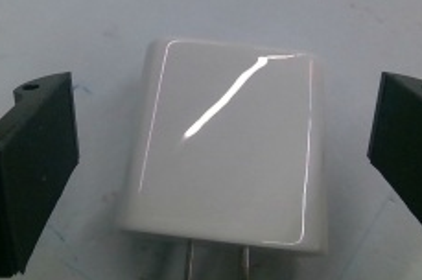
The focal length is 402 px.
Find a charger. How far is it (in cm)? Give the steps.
Pixel: (227, 144)
Edges: (129, 175), (319, 175)
Span in the image = 319 - 129 = 190 px
Real span ~ 4.3 cm
Distance from the camera = focal length * real span / span in the image = 402 * 4.3 / 190 = 9.1 cm
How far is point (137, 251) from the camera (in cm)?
10.7
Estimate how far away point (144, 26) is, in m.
0.135
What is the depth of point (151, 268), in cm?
10.5
